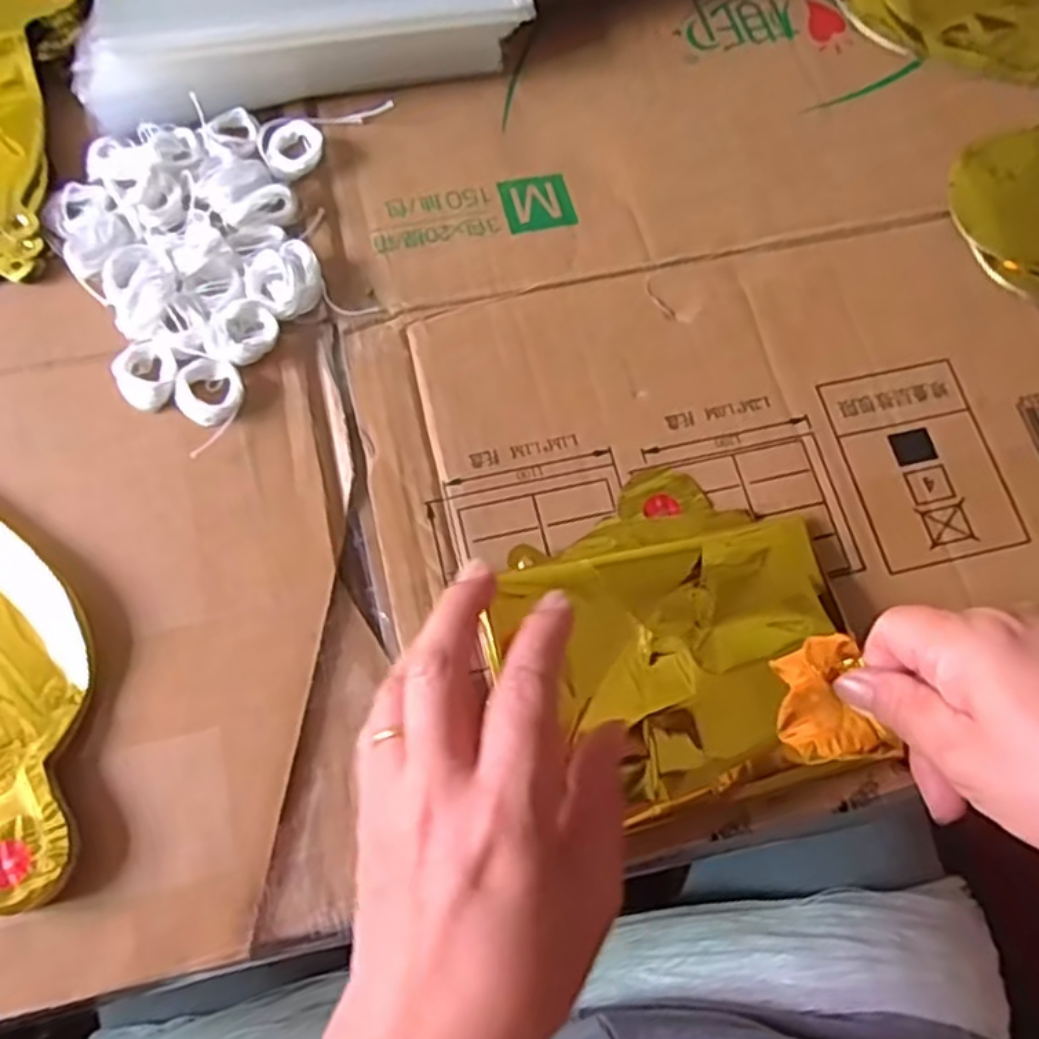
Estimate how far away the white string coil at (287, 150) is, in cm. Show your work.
Opposite edges: (257, 148), (324, 148)
True size: about 3.2 cm
Apparent size = 324 - 257 = 67 px
Focal length: about 820 px
Depth = focal length * true size / apparent size = 820 * 3.2 / 67 = 39.2 cm
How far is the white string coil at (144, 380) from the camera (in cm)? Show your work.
Opposite edges: (145, 341), (145, 412)
True size: about 3.1 cm
Apparent size = 412 - 341 = 71 px
Depth = focal length * true size / apparent size = 820 * 3.1 / 71 = 35.8 cm
